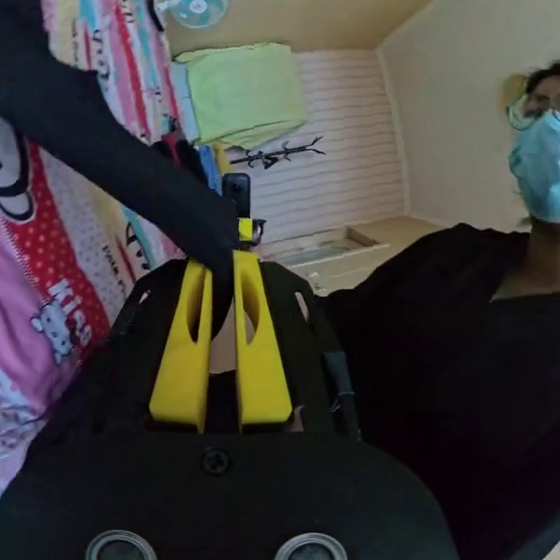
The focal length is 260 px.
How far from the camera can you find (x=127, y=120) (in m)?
0.572

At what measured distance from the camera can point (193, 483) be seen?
1.69 inches

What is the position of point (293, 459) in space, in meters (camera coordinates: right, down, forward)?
(0.005, 0.039, 0.051)

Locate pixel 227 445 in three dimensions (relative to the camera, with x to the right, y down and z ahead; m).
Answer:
(-0.010, 0.036, 0.051)

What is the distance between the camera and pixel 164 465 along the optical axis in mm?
44

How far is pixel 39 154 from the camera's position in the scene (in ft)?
0.761

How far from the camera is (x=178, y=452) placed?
0.153 ft

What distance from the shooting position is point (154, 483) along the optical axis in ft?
0.134

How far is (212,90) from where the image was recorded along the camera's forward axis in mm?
1836

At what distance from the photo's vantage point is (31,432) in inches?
6.48

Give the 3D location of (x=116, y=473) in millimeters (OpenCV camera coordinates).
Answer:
(-32, 42, 40)

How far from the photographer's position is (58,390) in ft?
0.736
